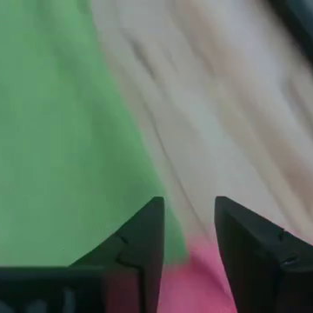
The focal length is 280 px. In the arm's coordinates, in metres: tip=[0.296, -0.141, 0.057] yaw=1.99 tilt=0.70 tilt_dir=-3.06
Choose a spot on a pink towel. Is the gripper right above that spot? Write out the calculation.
Pink towel: at (197, 278)
Going straight down, the gripper lands at: (147, 220)
Gap right in the picture ~ 0.029 m
Gap up in the picture ~ -0.034 m
Picture right, in the arm's axes = (cos(yaw), sin(yaw)) = (cos(1.99), sin(1.99)) = (-0.407, 0.913)
Picture up, in the arm's axes = (-sin(yaw), cos(yaw)) = (-0.913, -0.407)
Move = gap right * picture right + gap up * picture up = 0.029 * (-0.407, 0.913) + (-0.034) * (-0.913, -0.407) = (0.019, 0.040) m
Goal = tip + move = (0.296, -0.141) + (0.019, 0.040) = (0.315, -0.101) m
Distance to move = sqrt(0.019**2 + 0.040**2) = 0.044 m
Lined up (within 0.02 m)? 0.044 >= 0.02, so no
